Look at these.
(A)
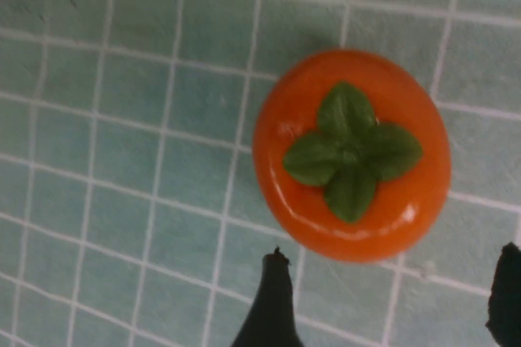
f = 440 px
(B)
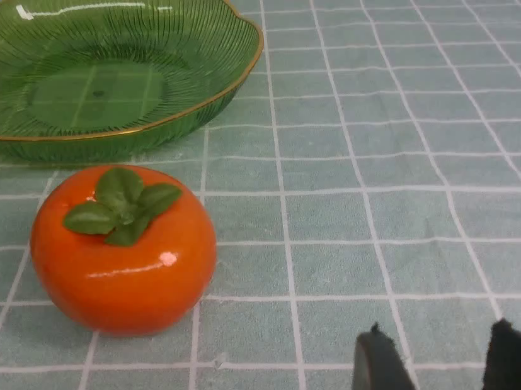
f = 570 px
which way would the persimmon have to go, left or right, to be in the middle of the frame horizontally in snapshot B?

right

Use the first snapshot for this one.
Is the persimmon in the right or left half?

right

